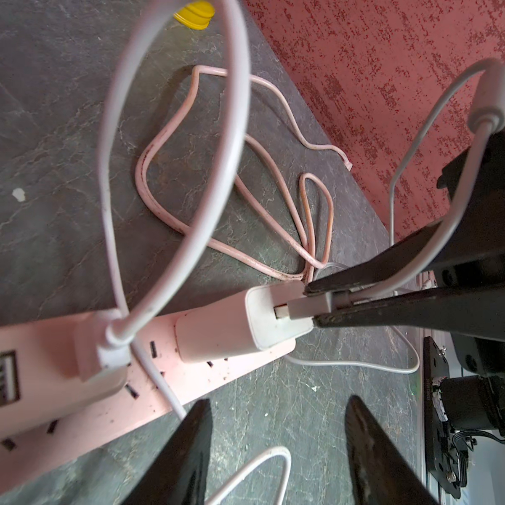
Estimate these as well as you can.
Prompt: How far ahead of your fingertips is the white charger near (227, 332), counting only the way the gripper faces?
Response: Roughly 1.4 in.

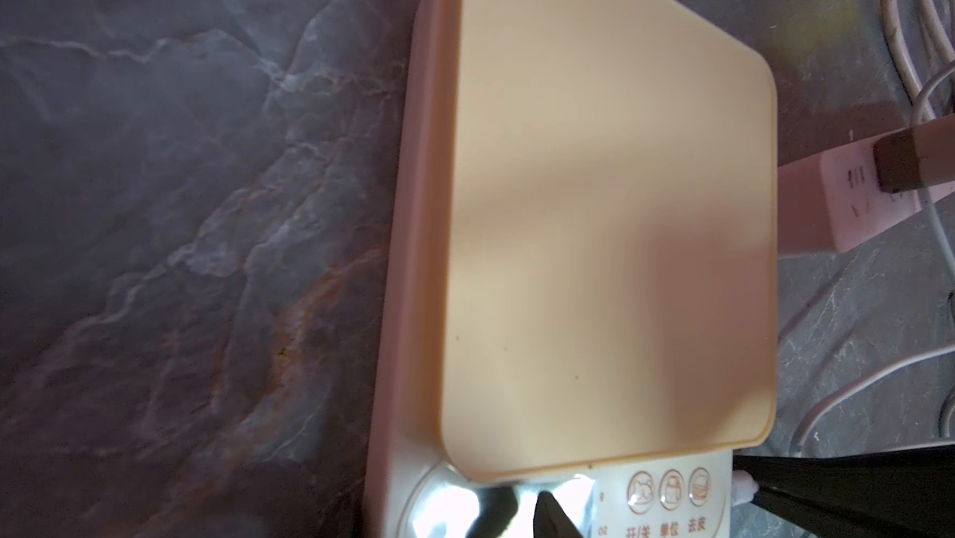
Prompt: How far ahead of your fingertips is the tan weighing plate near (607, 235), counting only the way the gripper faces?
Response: Roughly 1.5 in.

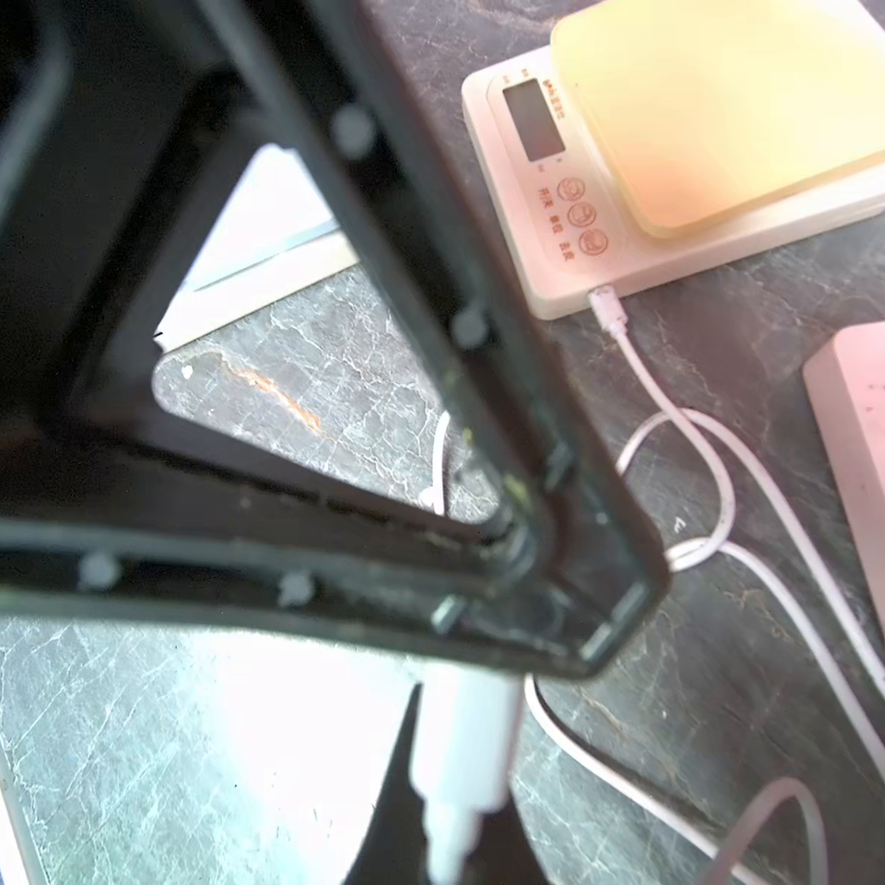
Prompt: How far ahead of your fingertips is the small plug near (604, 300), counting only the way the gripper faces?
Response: Roughly 6.1 in.

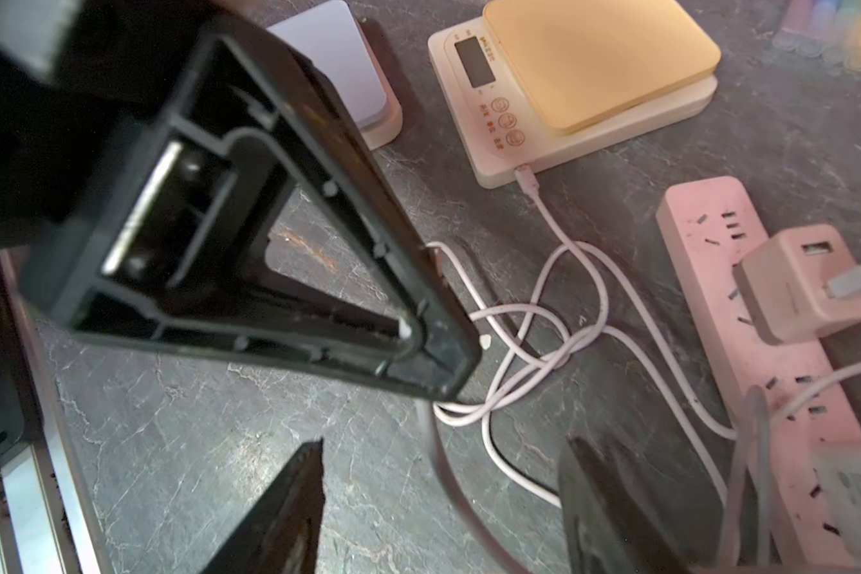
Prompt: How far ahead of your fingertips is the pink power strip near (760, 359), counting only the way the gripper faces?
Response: Roughly 4.0 in.

